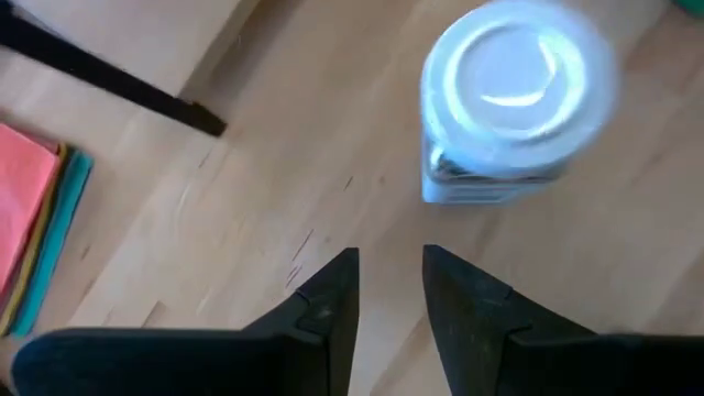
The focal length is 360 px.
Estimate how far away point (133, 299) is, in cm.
22.0
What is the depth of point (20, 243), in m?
0.216
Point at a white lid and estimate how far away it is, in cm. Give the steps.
Position in the image: (519, 88)
Edges: (421, 88), (616, 88)
Apparent span = 616 − 421 = 195 px
Physical span ≈ 4.7 cm
Depth = focal length × physical span / apparent span = 360 × 4.7 / 195 = 8.7 cm
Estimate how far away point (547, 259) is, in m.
0.182
